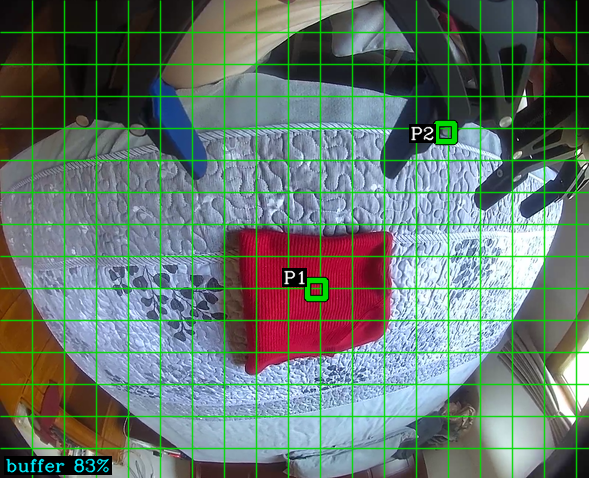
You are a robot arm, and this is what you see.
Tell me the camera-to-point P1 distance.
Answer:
Around 0.297 meters.
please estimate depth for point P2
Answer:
I'd estimate 0.072 meters.
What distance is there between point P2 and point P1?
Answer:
Roughly 0.256 meters.
